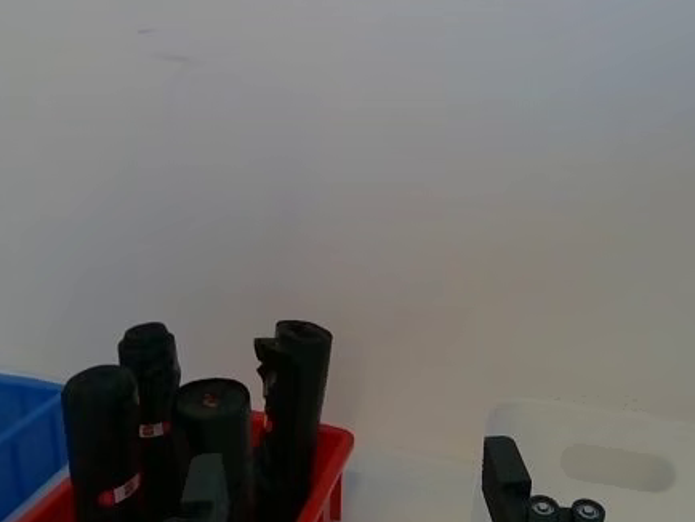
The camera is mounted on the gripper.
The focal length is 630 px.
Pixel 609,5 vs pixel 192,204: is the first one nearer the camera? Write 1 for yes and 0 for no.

1

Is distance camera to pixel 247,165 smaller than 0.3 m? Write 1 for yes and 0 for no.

0

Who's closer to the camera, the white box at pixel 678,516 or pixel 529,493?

pixel 529,493

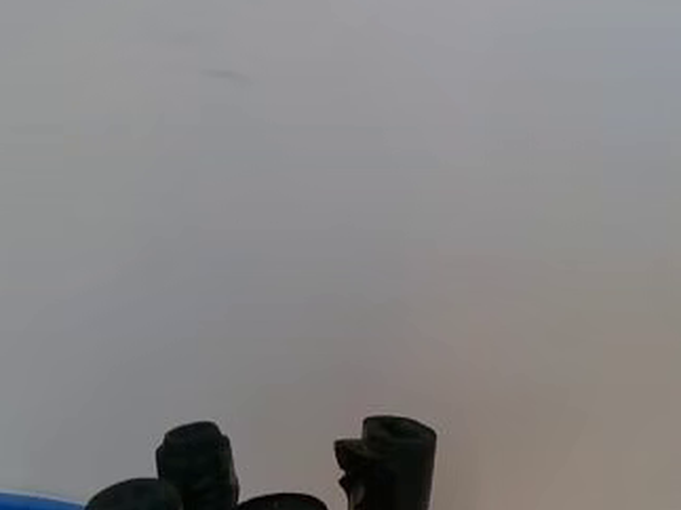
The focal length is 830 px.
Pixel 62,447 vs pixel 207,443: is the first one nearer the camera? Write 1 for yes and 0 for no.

0

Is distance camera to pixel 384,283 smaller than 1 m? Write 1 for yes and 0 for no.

1

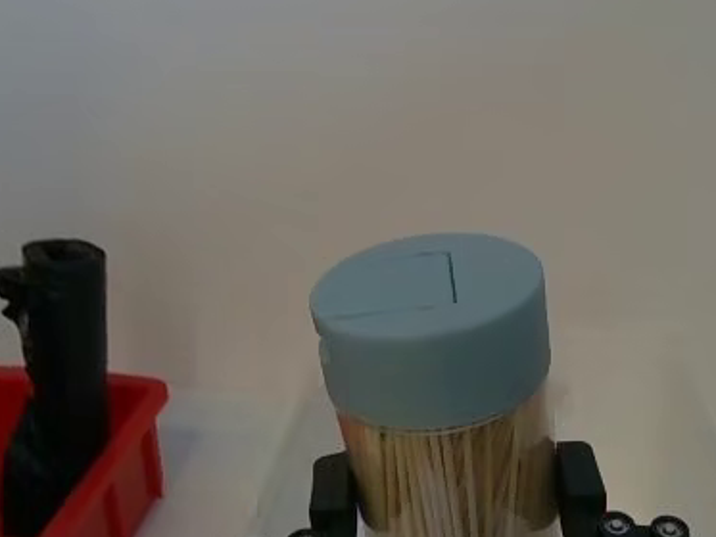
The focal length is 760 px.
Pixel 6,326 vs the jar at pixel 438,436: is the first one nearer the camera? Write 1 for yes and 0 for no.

0

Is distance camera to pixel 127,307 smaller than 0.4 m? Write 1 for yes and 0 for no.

0

